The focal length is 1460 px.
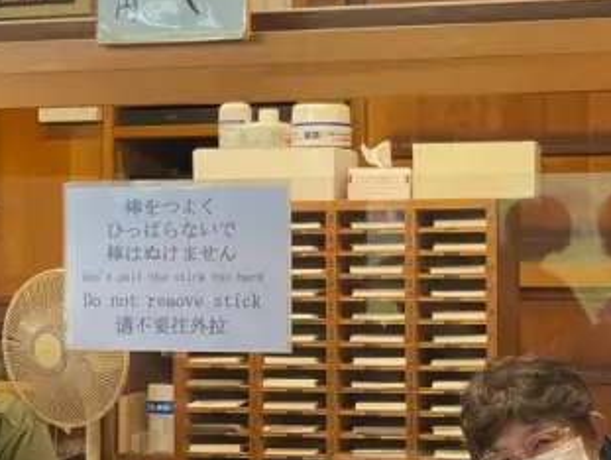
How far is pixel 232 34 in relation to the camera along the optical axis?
4.66 ft

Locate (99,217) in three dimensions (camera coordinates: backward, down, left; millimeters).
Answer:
(-1489, -13, 212)

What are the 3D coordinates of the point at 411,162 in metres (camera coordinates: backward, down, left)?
(-1.68, -0.08, -0.12)

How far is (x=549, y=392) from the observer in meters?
1.57

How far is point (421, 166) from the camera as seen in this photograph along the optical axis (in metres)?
1.68

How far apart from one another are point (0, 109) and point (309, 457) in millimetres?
515

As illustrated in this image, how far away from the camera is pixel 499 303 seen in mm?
1690

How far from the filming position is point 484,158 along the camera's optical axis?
1.66 m

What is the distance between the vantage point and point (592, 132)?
1.50 meters

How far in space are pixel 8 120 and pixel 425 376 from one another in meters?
0.55

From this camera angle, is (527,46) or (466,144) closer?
(527,46)

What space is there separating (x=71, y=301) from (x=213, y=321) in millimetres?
156

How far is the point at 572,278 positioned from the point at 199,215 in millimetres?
395

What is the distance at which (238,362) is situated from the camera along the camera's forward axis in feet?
5.14

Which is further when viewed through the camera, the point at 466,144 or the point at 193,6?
the point at 466,144

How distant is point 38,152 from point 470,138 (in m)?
0.49

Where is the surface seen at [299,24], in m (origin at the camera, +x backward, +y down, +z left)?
(-1.46, -0.21, 0.01)

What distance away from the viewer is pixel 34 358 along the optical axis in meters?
1.60

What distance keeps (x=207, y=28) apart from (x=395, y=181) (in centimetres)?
36

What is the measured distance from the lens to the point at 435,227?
5.57 feet
